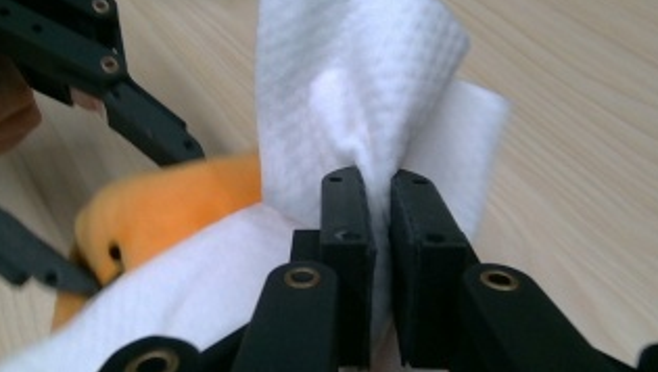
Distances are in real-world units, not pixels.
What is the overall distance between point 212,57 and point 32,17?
0.471 feet

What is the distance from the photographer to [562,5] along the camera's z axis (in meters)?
0.293

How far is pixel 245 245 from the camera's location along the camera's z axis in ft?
0.361

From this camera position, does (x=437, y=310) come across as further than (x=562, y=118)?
No

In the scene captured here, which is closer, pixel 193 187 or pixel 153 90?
pixel 193 187

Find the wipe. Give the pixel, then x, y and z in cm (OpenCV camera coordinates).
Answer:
(356, 86), at (0.7, -2.5, 11.5)

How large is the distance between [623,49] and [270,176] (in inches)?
10.08

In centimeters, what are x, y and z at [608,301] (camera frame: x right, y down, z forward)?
(11.9, 4.9, 19.3)

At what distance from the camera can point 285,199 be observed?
0.122 meters

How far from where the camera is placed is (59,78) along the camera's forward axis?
0.488 feet

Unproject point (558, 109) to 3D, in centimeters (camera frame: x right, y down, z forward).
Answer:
(12.6, -4.2, 24.8)

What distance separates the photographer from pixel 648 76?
10.17 inches

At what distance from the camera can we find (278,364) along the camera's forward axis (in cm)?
5.3

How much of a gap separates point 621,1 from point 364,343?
32.1cm

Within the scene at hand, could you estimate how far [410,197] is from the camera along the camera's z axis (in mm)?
91

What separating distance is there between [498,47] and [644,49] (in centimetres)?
8.6

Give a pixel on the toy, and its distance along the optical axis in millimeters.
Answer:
[168,212], 121 millimeters

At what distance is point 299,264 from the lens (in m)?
0.073

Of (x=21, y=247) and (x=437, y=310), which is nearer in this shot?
(x=437, y=310)
